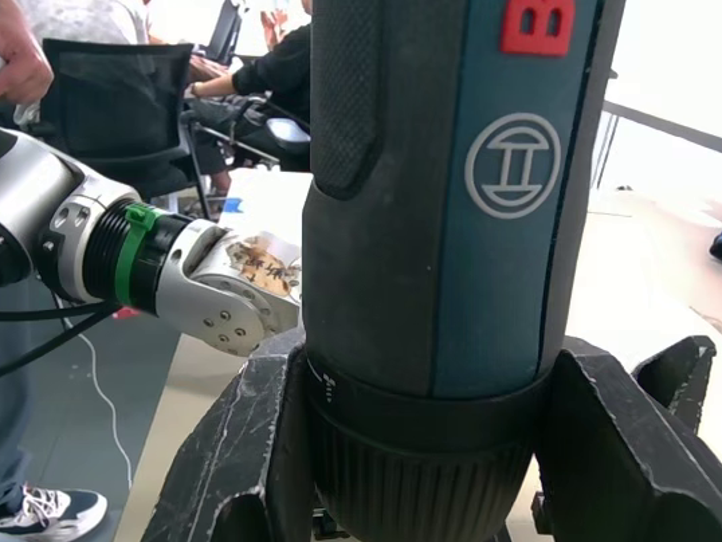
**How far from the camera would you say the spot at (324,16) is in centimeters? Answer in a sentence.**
The depth is 6.2 centimetres.

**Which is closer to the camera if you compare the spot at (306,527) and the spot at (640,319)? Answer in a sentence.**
The spot at (306,527) is nearer.

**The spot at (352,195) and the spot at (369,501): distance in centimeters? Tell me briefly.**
4.6 centimetres or so.

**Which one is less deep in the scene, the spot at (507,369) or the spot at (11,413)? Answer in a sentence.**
The spot at (507,369) is closer to the camera.

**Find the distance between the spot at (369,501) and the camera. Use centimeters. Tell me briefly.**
Roughly 7.8 centimetres.

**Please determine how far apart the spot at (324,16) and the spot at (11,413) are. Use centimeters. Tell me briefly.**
Looks like 89.3 centimetres.

